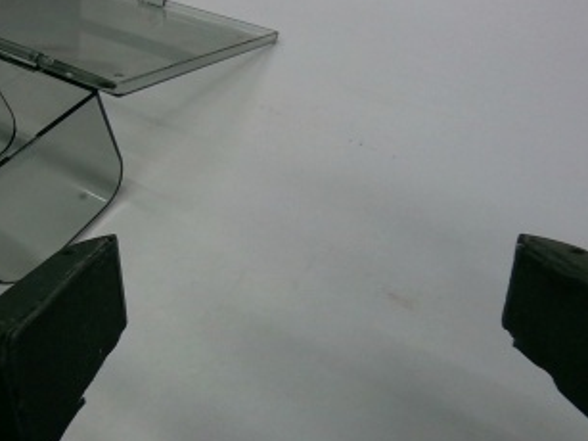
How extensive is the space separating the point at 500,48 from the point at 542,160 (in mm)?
87

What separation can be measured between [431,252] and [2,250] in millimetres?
154

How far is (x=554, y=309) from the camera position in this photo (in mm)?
78

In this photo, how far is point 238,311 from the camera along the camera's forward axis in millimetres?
135

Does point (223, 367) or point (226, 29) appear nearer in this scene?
point (223, 367)

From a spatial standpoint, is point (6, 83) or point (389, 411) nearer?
point (389, 411)

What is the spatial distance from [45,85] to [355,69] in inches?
6.24

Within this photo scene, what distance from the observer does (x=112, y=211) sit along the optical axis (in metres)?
0.158

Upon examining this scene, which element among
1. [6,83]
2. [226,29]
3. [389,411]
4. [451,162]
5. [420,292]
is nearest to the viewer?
[389,411]

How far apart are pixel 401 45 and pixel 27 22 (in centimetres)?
22.1

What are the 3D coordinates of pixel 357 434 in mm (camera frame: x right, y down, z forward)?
(17, 58, 114)

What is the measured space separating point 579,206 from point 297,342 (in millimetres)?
123

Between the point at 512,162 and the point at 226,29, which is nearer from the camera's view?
the point at 512,162

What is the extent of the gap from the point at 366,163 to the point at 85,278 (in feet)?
0.419

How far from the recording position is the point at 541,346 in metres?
0.082

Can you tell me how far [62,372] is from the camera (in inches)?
2.65

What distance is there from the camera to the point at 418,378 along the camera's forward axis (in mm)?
123

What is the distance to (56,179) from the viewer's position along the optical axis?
0.165m

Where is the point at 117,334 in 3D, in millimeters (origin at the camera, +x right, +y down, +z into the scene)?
(-38, 24, 87)

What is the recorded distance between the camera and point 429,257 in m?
0.149

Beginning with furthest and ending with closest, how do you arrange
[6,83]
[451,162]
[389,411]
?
[6,83] > [451,162] > [389,411]

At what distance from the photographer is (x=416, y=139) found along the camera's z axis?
18.7cm

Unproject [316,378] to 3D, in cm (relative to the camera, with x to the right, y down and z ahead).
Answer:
(0.7, 4.6, 12.2)
